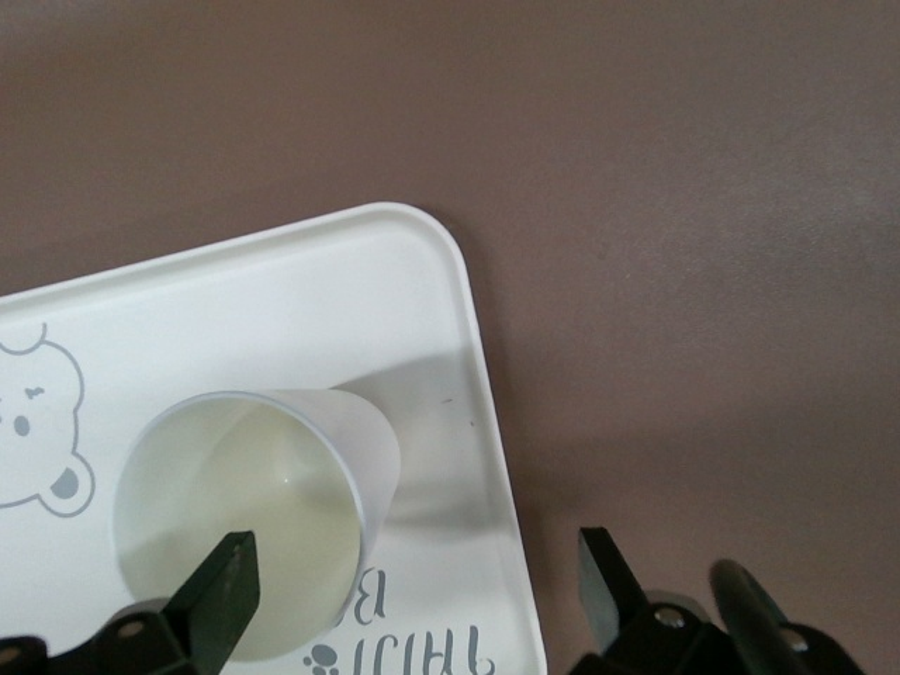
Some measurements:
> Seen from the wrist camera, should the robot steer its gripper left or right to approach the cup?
Left
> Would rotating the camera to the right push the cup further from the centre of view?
Yes
